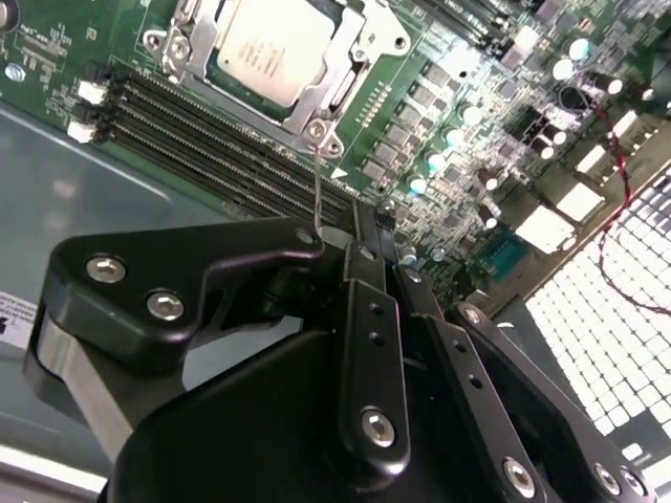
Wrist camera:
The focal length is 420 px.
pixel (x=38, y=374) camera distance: 3 in
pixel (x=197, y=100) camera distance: 8 in
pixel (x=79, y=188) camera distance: 7 in
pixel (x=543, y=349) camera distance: 7 in
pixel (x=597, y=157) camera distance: 7 in
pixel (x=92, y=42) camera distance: 7 in
